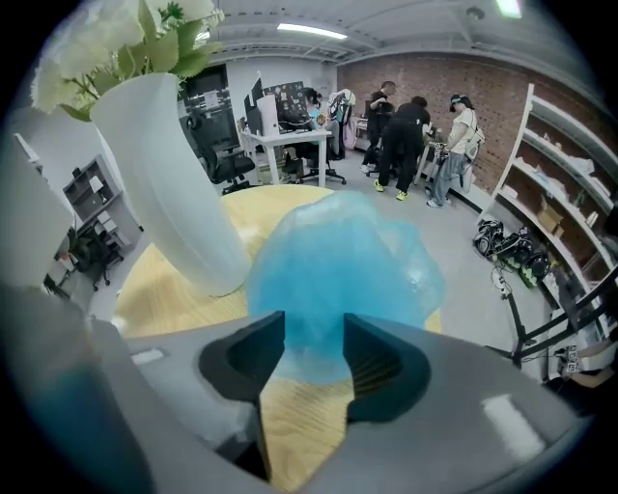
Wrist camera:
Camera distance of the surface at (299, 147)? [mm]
1513 millimetres
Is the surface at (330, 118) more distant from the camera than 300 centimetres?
no
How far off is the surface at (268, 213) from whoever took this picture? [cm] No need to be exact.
30 centimetres
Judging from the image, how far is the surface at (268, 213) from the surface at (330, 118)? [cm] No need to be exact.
181 centimetres
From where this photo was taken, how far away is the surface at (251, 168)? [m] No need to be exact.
1.48 metres
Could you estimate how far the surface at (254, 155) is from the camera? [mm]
1824 millimetres
